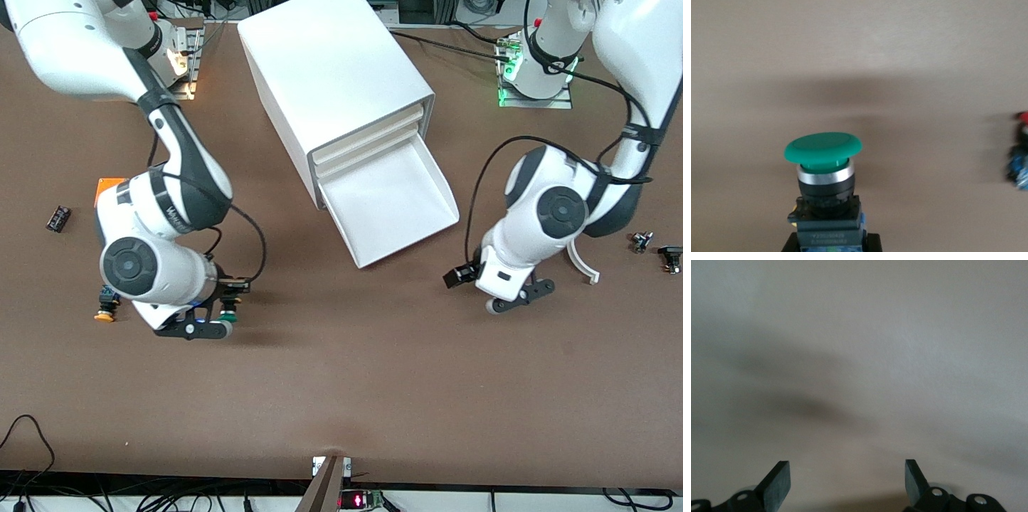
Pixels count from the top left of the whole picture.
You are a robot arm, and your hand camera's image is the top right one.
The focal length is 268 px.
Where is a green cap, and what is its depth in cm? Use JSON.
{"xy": [823, 151], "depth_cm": 12.5}
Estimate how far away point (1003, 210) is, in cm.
31.3
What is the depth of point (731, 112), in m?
0.30
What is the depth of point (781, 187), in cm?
32.3
